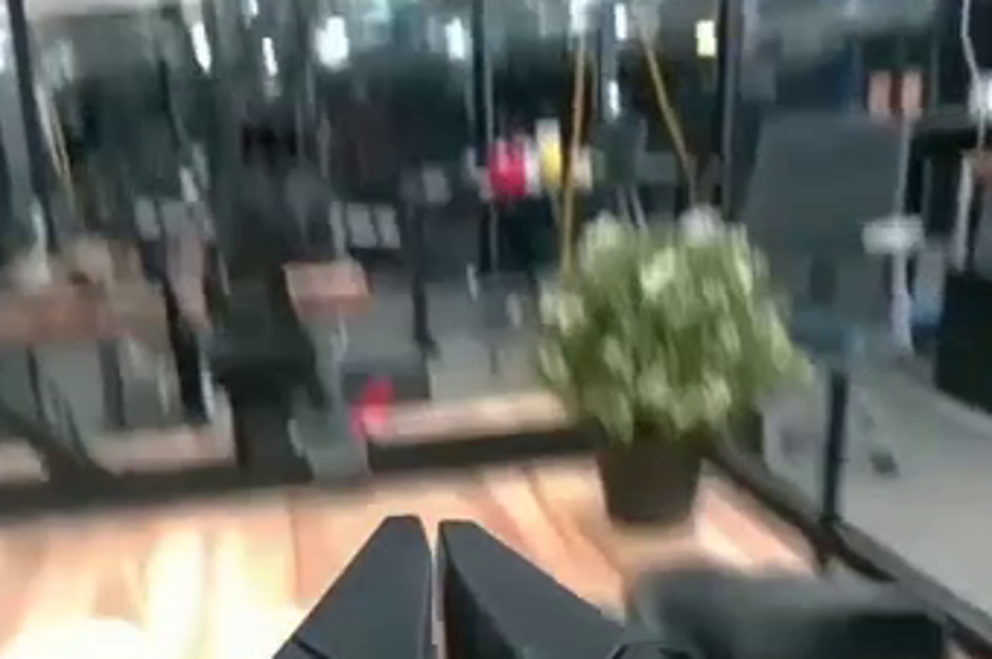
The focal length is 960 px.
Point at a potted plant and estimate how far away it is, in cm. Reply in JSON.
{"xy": [669, 354], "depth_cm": 61.8}
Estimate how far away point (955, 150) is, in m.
3.917
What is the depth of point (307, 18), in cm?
462.2
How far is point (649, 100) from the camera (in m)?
4.649
